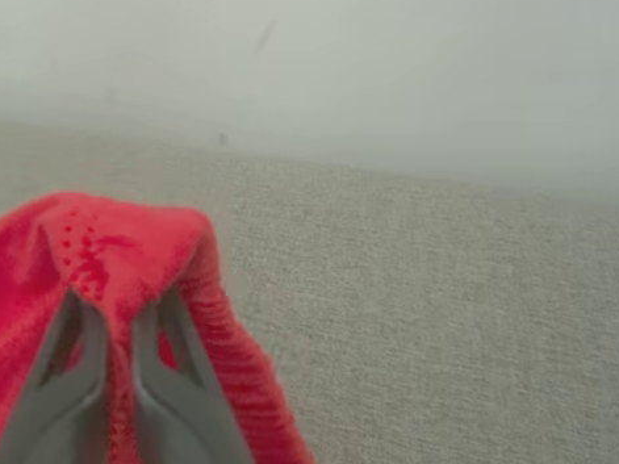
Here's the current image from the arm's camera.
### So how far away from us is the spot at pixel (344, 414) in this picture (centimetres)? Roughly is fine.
22

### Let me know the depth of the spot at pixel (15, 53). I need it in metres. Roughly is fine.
0.48

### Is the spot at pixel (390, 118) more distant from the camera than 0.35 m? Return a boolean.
True

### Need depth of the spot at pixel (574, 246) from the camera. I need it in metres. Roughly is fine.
0.29

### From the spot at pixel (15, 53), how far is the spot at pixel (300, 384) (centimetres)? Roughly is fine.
39

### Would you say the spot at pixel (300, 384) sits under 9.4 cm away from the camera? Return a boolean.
False

